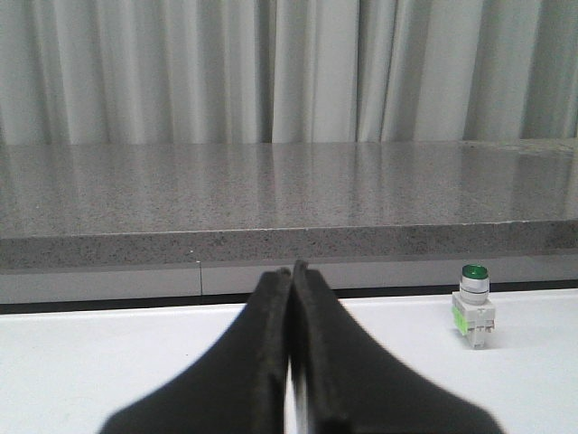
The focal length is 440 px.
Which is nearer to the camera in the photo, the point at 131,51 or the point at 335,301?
the point at 335,301

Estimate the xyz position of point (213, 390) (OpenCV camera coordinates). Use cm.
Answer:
(-1.1, 2.8, 6.5)

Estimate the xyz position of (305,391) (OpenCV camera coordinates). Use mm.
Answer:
(3, 36, 83)

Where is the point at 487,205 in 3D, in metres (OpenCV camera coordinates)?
(0.267, 0.012, 0.603)

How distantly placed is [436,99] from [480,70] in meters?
0.136

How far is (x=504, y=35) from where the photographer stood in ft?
3.749

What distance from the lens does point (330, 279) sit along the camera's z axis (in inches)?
21.71

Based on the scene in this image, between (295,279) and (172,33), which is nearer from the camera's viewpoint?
(295,279)

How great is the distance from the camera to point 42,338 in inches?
18.69

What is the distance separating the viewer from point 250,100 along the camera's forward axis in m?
1.112

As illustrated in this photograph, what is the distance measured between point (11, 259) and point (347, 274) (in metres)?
0.388

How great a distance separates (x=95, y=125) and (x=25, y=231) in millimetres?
660

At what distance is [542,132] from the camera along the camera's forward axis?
4.006 ft

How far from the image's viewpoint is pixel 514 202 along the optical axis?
0.621 metres

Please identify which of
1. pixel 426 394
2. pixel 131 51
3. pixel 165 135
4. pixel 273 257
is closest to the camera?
pixel 426 394

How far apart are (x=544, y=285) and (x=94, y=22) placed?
1.065 m

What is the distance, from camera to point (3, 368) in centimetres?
42.5

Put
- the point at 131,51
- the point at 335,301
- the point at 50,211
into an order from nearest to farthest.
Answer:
the point at 335,301
the point at 50,211
the point at 131,51

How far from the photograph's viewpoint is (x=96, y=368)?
42.8cm

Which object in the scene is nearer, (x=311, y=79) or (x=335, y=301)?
(x=335, y=301)

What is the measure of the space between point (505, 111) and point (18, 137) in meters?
1.243

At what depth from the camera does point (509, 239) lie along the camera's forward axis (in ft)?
1.781

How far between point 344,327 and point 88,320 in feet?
1.637
